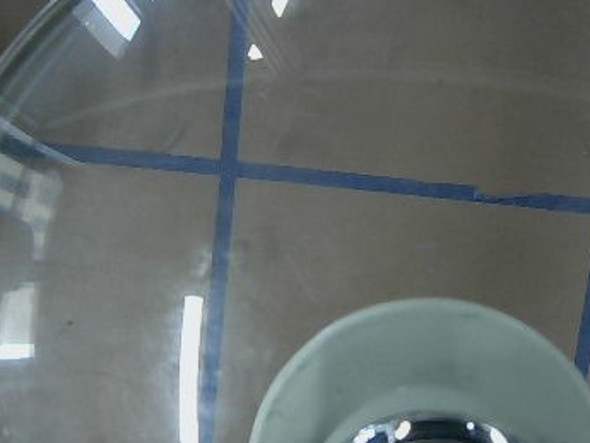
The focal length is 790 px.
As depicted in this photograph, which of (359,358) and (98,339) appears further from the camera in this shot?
(98,339)

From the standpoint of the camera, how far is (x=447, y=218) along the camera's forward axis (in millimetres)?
481

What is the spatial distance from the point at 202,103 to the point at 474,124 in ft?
0.527

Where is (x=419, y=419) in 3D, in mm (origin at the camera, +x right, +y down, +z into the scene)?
(22, 35, 136)

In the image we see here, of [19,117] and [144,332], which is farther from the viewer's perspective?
[144,332]

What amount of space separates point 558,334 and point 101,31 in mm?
383

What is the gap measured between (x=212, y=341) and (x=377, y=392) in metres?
0.304

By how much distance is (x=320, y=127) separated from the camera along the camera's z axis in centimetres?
47.0

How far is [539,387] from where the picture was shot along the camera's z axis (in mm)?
146

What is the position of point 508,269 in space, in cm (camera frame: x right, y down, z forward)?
(13.4, 3.0, 48.6)

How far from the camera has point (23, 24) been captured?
0.485 meters

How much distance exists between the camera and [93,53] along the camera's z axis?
0.637ft

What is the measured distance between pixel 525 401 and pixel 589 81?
317 millimetres

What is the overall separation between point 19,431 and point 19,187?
66mm

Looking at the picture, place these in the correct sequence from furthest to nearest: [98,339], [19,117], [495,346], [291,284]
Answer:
[291,284]
[98,339]
[19,117]
[495,346]

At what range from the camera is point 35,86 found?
19.1 centimetres

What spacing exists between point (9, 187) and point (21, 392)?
0.057 metres

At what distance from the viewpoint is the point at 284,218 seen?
1.572 feet

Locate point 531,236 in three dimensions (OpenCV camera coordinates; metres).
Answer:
(0.147, 0.010, 0.483)

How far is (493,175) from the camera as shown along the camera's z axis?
47.4 cm

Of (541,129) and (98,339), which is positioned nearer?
(98,339)

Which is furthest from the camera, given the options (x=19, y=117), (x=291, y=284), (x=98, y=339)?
(x=291, y=284)

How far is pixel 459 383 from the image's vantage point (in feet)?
0.486
